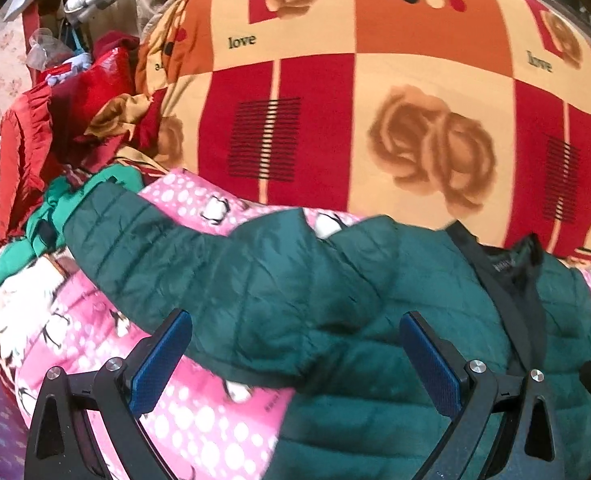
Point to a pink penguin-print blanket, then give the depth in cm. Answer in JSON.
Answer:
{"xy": [201, 418], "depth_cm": 17.4}

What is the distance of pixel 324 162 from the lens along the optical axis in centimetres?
35.6

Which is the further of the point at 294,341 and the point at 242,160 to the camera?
the point at 242,160

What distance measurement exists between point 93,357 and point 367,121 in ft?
1.623

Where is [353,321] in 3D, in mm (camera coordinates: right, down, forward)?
(49, 68, 199)

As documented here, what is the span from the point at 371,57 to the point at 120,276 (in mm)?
454

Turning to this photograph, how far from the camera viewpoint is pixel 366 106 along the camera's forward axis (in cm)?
31.4

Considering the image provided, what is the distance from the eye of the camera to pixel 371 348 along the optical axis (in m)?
0.186

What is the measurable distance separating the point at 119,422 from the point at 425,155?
1.269 ft

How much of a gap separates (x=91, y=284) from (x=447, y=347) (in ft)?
1.225

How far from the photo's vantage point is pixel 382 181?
13.14 inches

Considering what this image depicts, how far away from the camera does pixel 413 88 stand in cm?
28.0

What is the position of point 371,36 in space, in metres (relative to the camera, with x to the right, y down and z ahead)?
(0.114, -0.306, 0.270)

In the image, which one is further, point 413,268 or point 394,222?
point 394,222

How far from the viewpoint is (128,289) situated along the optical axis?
0.804 ft

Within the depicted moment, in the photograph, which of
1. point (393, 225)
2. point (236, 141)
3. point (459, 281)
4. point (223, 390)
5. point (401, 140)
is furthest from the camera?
point (236, 141)

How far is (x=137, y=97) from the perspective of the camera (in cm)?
39.5

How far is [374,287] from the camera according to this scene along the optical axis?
23.7 cm
